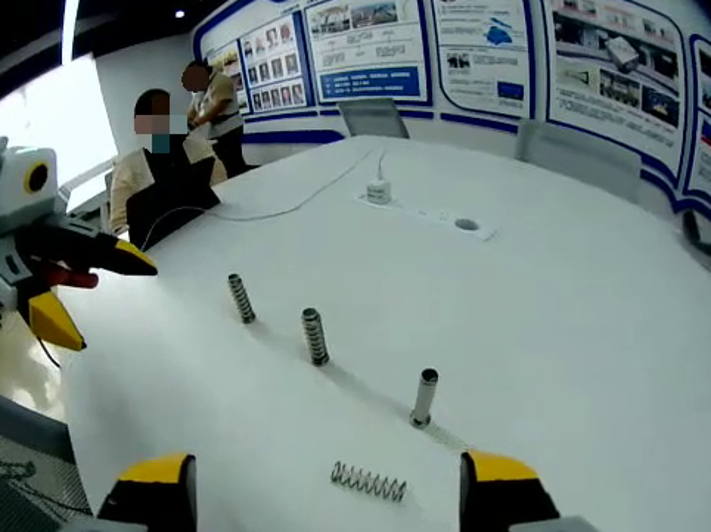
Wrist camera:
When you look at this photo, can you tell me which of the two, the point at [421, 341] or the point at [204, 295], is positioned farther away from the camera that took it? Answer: The point at [204, 295].
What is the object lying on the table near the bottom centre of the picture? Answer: It is a loose metal coil spring.
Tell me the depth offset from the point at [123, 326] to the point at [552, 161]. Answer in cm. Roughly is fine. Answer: ~47 cm.
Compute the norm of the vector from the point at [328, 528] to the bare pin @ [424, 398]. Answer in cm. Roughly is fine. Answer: ~11 cm.
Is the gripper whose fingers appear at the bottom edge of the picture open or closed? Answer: It is open.
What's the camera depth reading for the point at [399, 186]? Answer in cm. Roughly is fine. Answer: ~63 cm.
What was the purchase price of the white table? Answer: The price of the table cannot be determined from the photo.
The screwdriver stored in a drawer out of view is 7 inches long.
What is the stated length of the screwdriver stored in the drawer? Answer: The screwdriver is stated to be 7 inches long.
